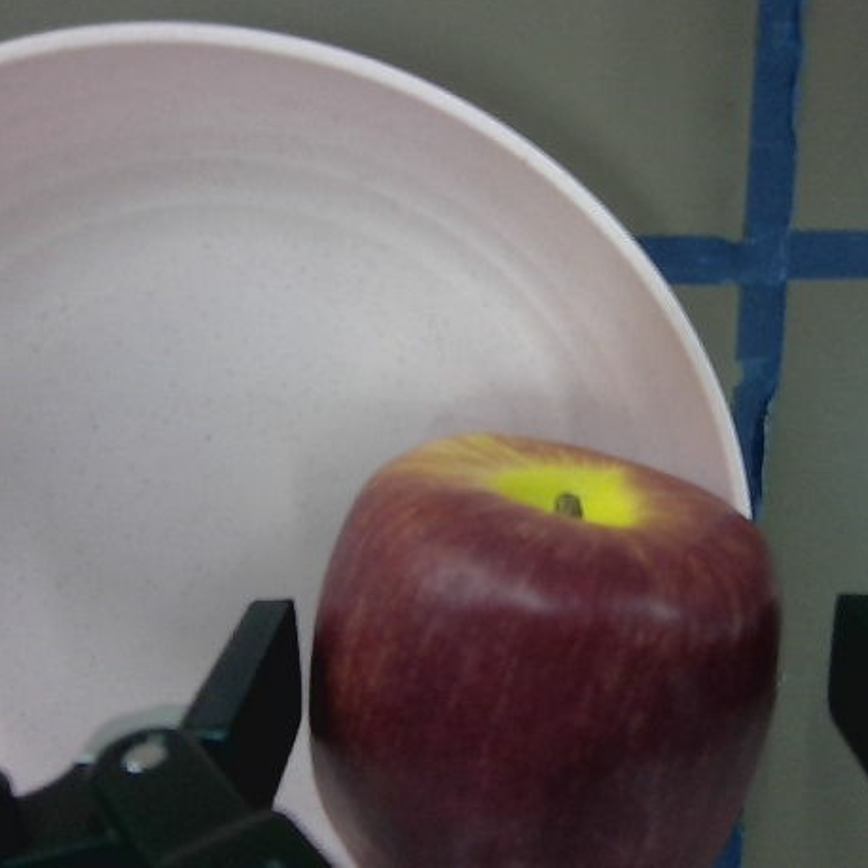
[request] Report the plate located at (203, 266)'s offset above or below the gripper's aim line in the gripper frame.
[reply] 2.5 in up
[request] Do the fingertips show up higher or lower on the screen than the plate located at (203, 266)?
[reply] lower
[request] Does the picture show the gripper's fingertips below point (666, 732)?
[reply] no
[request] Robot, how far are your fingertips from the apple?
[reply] approximately 1.8 in
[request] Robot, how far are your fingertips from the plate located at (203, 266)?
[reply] approximately 3.7 in
